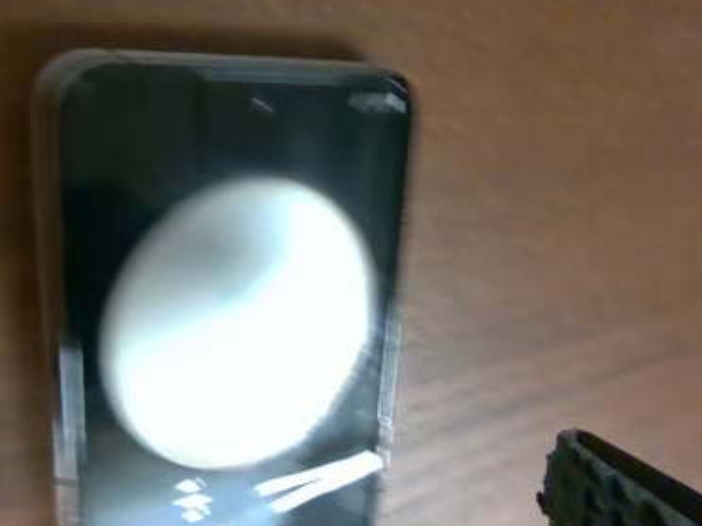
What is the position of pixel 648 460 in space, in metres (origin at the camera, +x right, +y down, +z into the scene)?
(0.115, 0.077, 0.258)

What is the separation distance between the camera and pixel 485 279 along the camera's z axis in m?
0.17

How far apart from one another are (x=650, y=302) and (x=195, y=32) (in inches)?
7.34

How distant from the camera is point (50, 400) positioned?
10.0cm

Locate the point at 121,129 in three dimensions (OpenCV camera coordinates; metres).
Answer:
(-0.034, -0.020, 0.088)

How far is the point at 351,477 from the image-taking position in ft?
0.46

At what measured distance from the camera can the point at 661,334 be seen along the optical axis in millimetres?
237

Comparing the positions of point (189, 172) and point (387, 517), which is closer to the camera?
point (189, 172)

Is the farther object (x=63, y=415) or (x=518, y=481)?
(x=518, y=481)

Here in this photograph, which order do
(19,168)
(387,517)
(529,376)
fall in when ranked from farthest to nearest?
(529,376) → (387,517) → (19,168)

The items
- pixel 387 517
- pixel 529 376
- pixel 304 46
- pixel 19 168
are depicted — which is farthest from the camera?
pixel 529 376

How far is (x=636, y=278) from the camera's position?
216 millimetres

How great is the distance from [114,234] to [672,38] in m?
0.18

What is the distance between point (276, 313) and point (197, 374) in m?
0.02

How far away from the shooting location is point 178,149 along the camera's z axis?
0.09 metres

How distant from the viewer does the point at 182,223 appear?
0.320 feet

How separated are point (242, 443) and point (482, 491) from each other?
0.10m

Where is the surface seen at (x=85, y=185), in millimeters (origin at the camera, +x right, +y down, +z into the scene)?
(-40, -12, 87)

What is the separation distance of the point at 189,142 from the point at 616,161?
0.464ft

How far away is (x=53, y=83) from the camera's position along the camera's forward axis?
0.08 metres

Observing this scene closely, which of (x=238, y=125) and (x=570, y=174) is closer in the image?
(x=238, y=125)

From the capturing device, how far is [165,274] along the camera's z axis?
9.8 centimetres

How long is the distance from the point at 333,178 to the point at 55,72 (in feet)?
0.17
